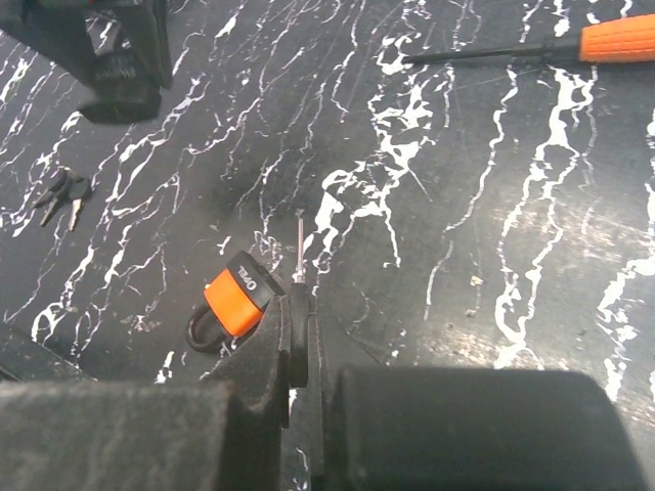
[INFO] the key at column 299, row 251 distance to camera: 12.4 inches
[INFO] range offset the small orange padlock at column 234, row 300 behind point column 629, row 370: 2.3 inches
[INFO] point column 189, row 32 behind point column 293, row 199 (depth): 4.9 inches
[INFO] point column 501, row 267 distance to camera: 10.7 inches
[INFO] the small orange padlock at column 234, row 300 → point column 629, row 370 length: 8.9 inches
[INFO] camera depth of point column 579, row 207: 10.7 inches
